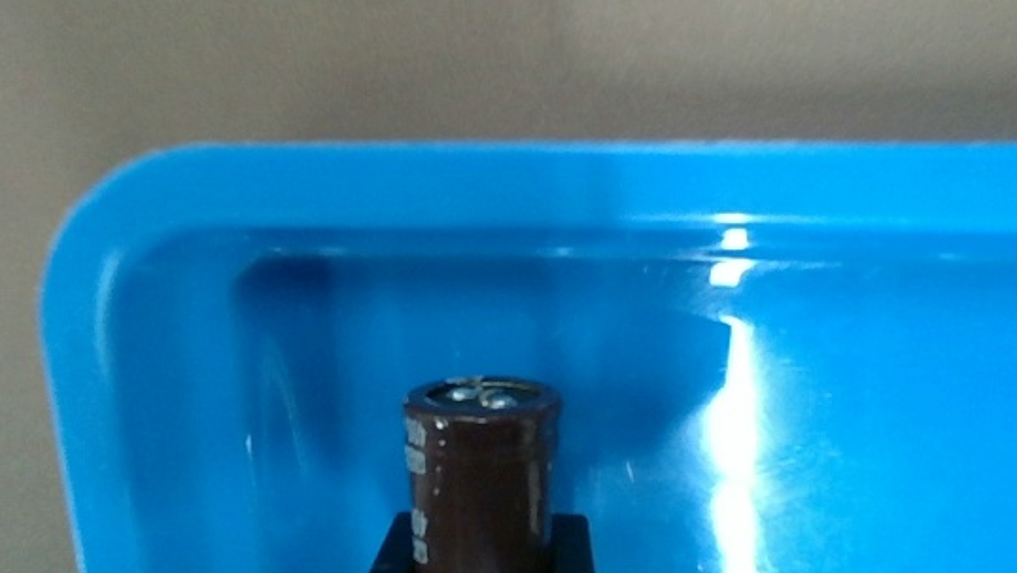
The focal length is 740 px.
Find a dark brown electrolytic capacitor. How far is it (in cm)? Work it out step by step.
Position in the image: (481, 432)
Edges: (414, 557), (547, 557)
Size in the image = 547 − 414 = 133 px
Real size ≈ 2.5 cm
Distance = focal length × real size / size in the image = 740 × 2.5 / 133 = 13.9 cm
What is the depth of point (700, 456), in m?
0.162
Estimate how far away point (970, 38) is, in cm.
14.0
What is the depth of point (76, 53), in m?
0.152
